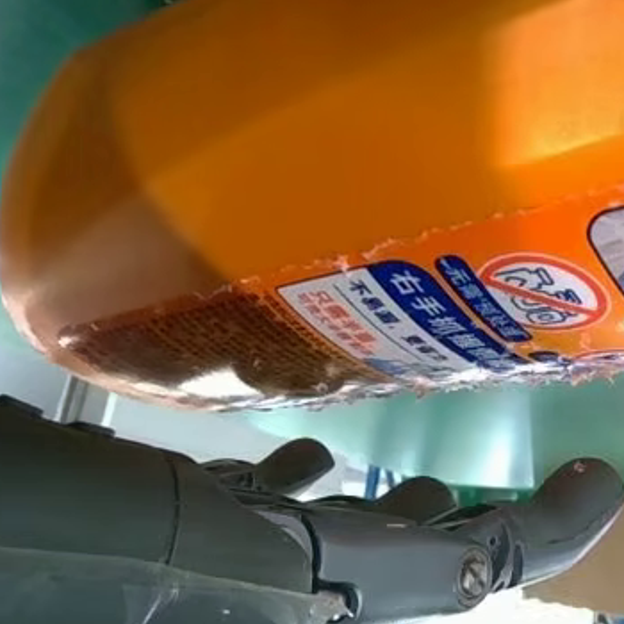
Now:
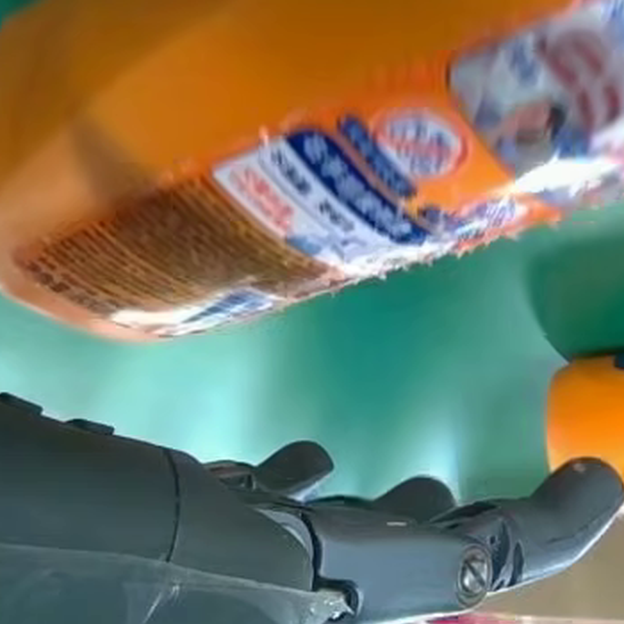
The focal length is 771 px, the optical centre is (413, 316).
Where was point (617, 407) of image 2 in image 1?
out of view
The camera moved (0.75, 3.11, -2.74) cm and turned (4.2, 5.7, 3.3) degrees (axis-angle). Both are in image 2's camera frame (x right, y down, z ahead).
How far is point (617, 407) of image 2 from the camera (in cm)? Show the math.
In image 1: out of view, so can't triangulate
Depth by eye ≈ 34.7 cm
